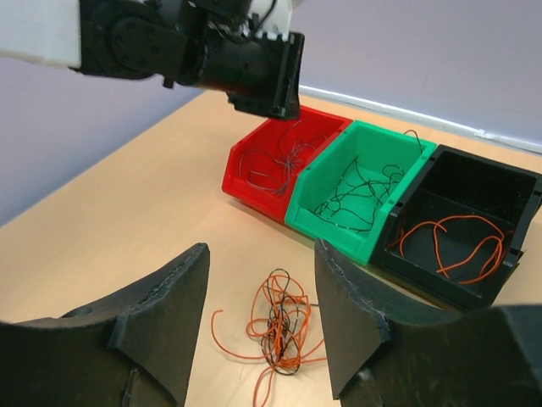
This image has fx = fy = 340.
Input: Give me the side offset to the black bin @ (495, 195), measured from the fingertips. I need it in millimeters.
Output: 282 to the right
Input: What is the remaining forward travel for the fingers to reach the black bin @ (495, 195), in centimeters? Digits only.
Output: 19.0
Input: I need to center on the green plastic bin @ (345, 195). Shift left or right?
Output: right
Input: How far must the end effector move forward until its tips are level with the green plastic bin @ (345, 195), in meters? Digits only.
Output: 0.239
